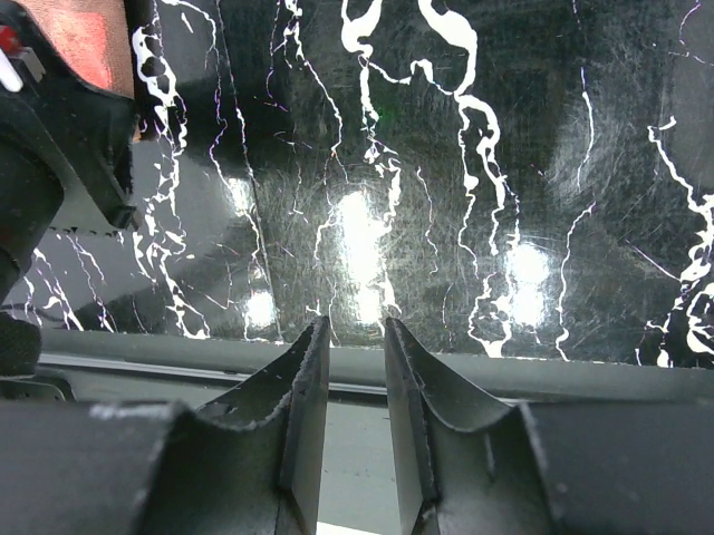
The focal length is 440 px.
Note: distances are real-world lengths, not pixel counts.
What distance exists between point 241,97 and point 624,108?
0.192 m

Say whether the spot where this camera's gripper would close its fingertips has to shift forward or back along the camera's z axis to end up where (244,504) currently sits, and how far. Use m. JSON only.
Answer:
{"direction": "back", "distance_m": 0.093}

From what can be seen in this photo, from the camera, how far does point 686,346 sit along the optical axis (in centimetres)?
21.7

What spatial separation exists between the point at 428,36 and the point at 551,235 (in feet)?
0.371

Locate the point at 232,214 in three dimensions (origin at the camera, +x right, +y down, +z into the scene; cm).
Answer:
(-8.1, -3.6, 27.4)

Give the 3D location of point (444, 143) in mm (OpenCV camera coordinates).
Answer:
(42, -65, 219)

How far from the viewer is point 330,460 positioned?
0.322m

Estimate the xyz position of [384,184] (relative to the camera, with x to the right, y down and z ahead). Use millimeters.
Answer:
(12, -47, 236)

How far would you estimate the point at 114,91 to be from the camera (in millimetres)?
252

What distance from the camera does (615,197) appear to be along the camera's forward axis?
0.667 feet

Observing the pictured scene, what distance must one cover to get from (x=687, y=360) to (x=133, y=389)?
392 millimetres

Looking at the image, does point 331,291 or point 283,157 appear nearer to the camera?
point 283,157

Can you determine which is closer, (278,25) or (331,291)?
(278,25)

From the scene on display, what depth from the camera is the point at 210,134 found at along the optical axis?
0.258 meters

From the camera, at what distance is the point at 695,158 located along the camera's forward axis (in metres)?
0.187

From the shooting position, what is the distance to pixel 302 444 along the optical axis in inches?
3.34

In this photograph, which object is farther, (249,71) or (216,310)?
(216,310)

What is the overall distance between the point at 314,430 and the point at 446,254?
0.507 ft

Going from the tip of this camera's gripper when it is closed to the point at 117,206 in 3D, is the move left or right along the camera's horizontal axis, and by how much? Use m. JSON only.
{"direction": "left", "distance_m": 0.113}

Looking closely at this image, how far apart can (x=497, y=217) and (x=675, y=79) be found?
0.301 feet

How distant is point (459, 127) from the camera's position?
0.702 feet

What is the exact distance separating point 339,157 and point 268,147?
1.72 inches

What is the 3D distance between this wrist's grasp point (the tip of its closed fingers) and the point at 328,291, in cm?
12.5

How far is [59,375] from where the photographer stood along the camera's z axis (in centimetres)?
39.3

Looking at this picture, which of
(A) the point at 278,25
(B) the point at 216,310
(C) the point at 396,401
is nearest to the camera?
(C) the point at 396,401

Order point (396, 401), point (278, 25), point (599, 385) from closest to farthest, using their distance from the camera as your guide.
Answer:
point (396, 401), point (278, 25), point (599, 385)

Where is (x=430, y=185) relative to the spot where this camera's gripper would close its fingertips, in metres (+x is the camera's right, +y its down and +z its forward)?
(0.038, -0.065, 0.079)
